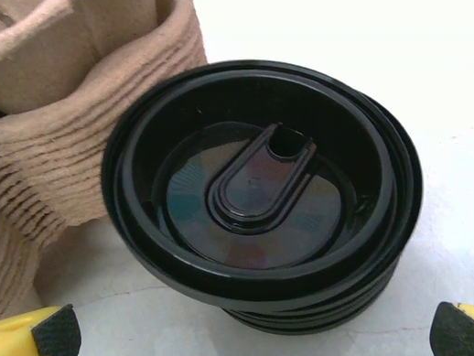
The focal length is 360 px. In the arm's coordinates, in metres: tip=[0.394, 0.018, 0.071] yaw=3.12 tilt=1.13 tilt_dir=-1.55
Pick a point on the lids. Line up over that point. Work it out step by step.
Lids: at (263, 198)
Spot straight below the gripper: (254, 324)
Offset right in the image ≈ 0.003 m
Offset up in the image ≈ 0.040 m
Image right, in the arm's axes = (cos(yaw), sin(yaw)) = (cos(3.12), sin(3.12)) = (-1.000, 0.022)
Image up, in the arm's axes = (-sin(yaw), cos(yaw)) = (-0.022, -1.000)
Move = offset right × image right + offset up × image up = 0.003 × (-1.000, 0.022) + 0.040 × (-0.022, -1.000) = (-0.004, -0.040) m
Target = tip + move = (0.394, 0.018) + (-0.004, -0.040) = (0.390, -0.022) m
Length of the move = √((-0.004)² + (-0.040)²) = 0.040 m
Lined up before the move (within 0.02 m)? 0.040 ≥ 0.02, so no
